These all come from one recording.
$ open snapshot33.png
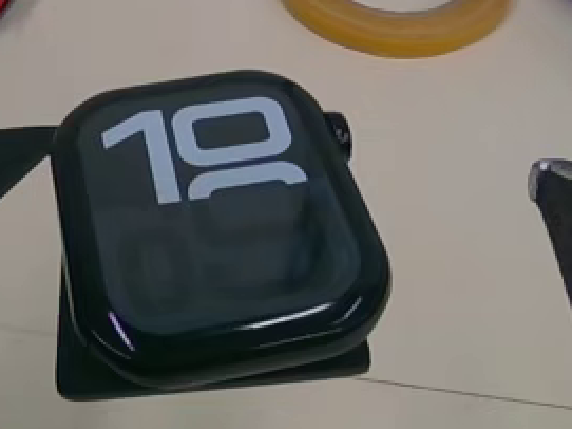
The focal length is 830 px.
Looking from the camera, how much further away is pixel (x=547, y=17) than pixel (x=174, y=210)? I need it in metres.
Around 0.308 meters
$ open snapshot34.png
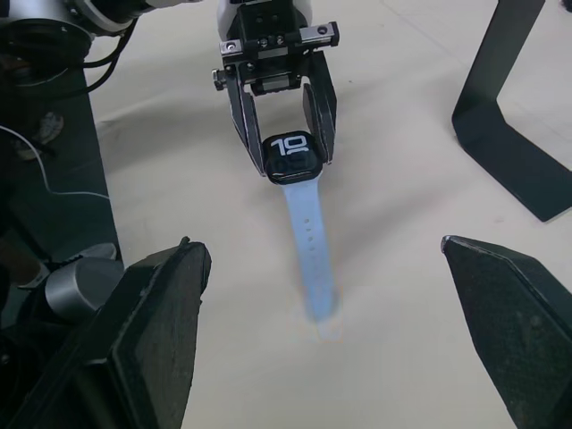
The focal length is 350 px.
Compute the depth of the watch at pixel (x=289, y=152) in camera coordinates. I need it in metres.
Around 0.207 meters
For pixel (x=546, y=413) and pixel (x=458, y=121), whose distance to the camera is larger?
Pixel (x=458, y=121)
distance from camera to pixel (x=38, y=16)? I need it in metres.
Around 0.247 meters
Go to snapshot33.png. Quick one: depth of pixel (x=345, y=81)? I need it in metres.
Around 0.376 meters
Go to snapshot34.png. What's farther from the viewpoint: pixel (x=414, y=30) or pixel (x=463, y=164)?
Pixel (x=414, y=30)
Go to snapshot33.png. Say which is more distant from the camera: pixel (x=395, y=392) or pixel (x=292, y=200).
Pixel (x=395, y=392)
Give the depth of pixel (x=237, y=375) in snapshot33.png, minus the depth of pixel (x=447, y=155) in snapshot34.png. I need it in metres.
-0.223 meters
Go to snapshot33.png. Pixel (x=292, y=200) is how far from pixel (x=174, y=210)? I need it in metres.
Around 0.014 meters
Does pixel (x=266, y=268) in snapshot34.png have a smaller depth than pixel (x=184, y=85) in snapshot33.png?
No
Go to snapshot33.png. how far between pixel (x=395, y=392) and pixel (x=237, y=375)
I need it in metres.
Around 0.201 meters
